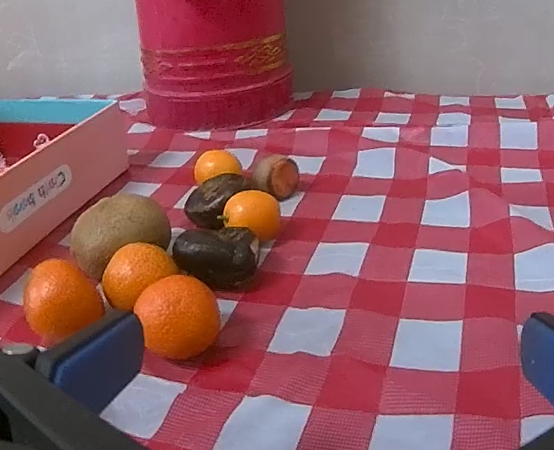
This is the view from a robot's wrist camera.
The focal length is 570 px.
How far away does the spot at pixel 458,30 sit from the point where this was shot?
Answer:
Approximately 57 centimetres.
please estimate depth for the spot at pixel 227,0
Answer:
I'd say 48 centimetres.
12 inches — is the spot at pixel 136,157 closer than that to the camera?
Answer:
no
